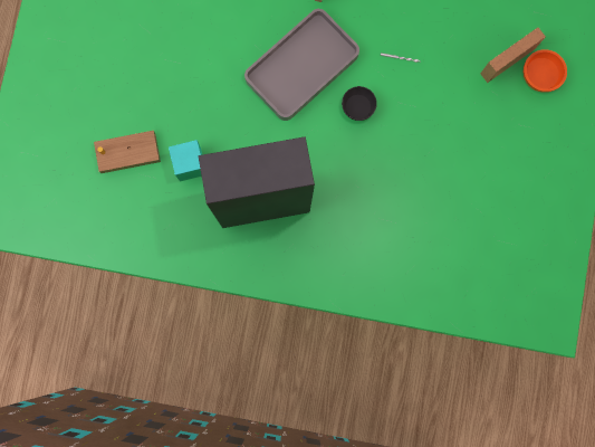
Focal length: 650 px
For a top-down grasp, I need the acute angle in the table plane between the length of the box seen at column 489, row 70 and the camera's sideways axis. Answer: 36°.
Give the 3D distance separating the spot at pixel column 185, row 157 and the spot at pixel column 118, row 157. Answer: 4.8 inches.
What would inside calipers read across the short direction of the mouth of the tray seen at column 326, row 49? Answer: 3.9 inches.
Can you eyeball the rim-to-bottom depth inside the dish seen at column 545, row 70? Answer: 0.6 inches.
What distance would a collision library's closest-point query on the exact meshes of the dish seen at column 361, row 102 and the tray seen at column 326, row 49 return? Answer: 1.3 inches.
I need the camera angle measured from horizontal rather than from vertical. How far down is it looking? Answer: 81°.
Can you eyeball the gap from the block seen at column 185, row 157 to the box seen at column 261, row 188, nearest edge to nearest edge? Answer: 1.1 inches.
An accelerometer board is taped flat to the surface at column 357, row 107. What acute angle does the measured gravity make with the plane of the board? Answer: 90°.
